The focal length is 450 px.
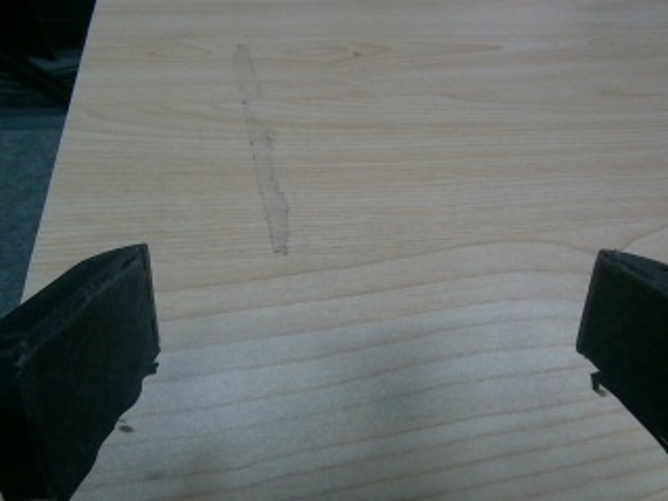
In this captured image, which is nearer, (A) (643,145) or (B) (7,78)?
(A) (643,145)

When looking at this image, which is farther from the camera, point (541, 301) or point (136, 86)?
point (136, 86)

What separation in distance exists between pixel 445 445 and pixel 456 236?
8.0 cm

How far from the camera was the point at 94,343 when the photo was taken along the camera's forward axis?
7.1 centimetres

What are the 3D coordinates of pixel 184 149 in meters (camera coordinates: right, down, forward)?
(-0.065, -0.044, 0.196)

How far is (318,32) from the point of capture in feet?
0.91

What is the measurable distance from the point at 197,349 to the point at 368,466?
59 mm

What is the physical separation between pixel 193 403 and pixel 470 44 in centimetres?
26.1

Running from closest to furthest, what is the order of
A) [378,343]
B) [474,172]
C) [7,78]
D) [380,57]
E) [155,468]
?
[155,468]
[378,343]
[474,172]
[380,57]
[7,78]

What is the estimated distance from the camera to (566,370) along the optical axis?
14.1 cm

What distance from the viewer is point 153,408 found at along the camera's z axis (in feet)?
0.41

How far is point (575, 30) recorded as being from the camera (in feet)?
1.00

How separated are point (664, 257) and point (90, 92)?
262 mm

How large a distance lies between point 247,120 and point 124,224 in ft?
0.26

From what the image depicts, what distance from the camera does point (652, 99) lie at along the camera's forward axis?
0.837 ft

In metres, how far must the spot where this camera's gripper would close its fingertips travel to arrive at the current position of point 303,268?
0.05

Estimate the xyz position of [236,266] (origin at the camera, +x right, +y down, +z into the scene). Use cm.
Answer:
(-3.4, 0.5, 15.8)

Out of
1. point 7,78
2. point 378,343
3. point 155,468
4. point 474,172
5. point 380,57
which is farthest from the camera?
point 7,78

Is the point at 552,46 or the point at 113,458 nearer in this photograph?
the point at 113,458

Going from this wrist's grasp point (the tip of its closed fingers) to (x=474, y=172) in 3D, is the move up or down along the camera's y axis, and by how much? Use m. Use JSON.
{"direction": "up", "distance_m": 0.042}

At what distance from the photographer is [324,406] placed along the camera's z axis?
128 mm

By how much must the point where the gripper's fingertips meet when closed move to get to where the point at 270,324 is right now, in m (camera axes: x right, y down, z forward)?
(-0.028, 0.016, 0.030)

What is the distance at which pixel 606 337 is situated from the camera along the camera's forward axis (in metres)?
0.09

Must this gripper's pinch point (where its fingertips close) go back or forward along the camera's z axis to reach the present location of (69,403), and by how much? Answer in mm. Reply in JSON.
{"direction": "back", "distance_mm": 48}

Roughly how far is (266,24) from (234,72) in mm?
59

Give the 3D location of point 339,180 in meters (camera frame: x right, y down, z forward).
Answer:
(0.002, -0.029, 0.191)

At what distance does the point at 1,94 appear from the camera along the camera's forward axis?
1291 mm
